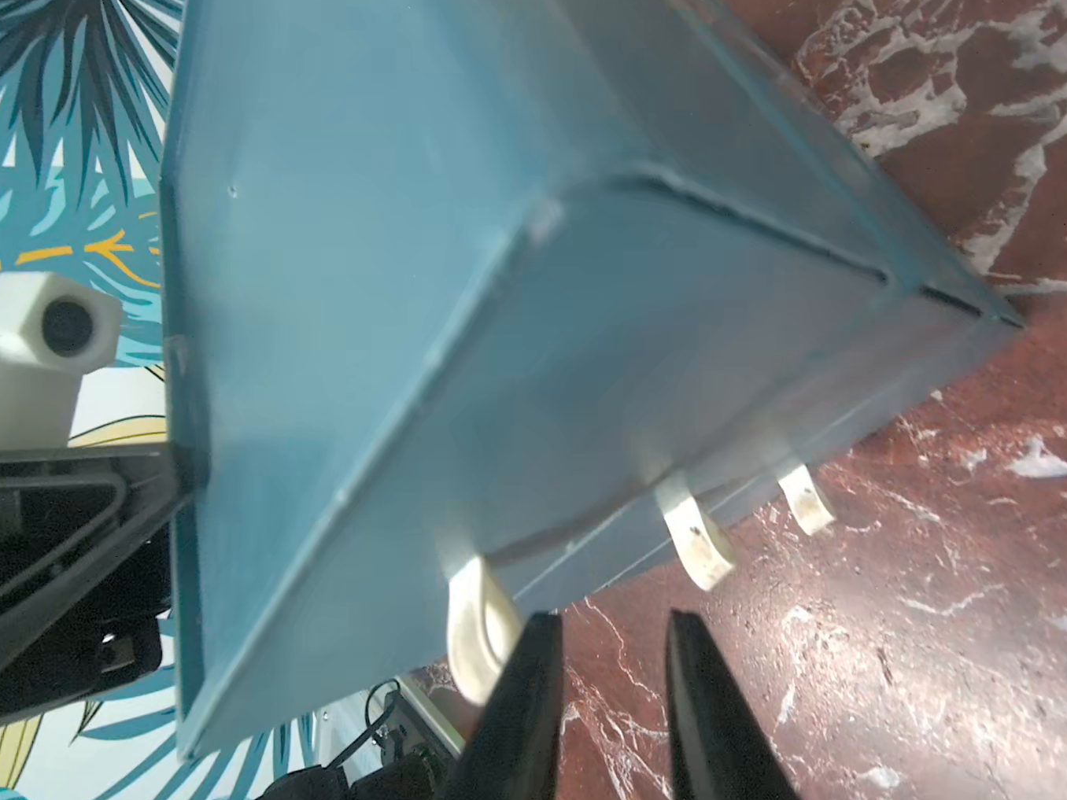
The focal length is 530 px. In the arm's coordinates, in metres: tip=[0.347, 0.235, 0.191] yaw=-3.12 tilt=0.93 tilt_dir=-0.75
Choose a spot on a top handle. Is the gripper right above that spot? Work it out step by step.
Top handle: pixel (476, 632)
Spot straight below the gripper: (911, 511)
Offset right in the image ≈ -0.025 m
Offset up in the image ≈ -0.001 m
Image right, in the arm's axes = (cos(yaw), sin(yaw)) = (cos(-3.12), sin(-3.12)) = (-1.000, -0.022)
Image up, in the arm's axes = (-sin(yaw), cos(yaw)) = (0.022, -1.000)
Move = offset right · image right + offset up · image up = -0.025 · (-1.000, -0.022) + (-0.001) · (0.022, -1.000) = (0.025, 0.002) m
New position = tip + move = (0.347, 0.235) + (0.025, 0.002) = (0.372, 0.237) m
Distance to move = √(0.025² + 0.002²) = 0.025 m
Lined up (within 0.02 m)? 0.025 ≥ 0.02, so no
